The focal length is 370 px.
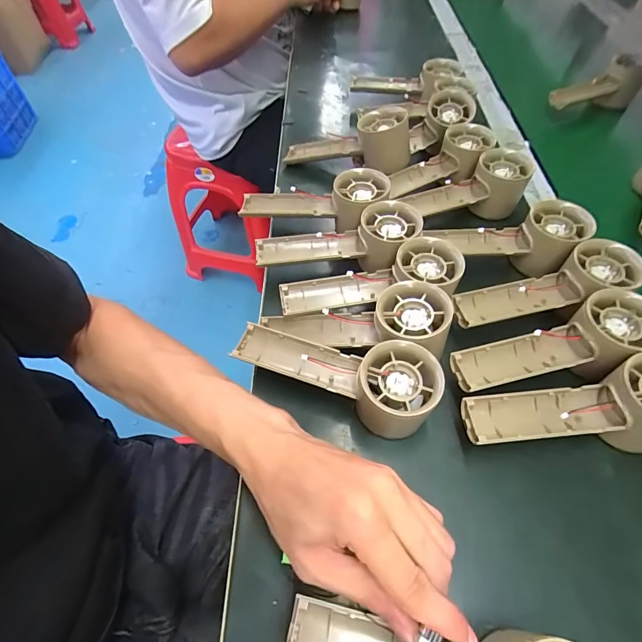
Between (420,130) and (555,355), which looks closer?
(555,355)

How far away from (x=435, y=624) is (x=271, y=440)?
0.12m

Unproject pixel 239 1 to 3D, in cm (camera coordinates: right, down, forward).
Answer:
(-14.3, -55.7, 65.1)

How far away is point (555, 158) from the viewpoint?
2.270 feet

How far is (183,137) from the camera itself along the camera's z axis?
1024 mm

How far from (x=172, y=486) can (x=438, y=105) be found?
0.55 metres

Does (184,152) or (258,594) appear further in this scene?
(184,152)

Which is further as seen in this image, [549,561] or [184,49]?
[184,49]

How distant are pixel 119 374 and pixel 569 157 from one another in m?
0.83

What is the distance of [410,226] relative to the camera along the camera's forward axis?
1.147 feet

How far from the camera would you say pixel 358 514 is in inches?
6.86

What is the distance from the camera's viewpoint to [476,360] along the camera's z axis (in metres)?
0.30

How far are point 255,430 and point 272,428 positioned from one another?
0.036 feet

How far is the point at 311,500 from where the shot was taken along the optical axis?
19.0 centimetres

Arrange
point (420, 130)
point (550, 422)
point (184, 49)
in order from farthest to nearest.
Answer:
point (184, 49) > point (420, 130) > point (550, 422)

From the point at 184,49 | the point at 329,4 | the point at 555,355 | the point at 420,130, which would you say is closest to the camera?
the point at 555,355

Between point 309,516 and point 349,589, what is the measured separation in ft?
0.14

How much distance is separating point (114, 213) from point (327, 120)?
1617 millimetres

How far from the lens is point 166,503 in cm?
38.3

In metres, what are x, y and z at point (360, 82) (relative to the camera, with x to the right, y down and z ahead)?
(0.059, -0.352, 0.548)

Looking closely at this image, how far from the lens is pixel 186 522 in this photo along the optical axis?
38.4 cm

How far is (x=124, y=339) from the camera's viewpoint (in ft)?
1.01

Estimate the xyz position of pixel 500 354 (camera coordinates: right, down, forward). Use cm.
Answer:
(14.5, 2.7, 29.8)
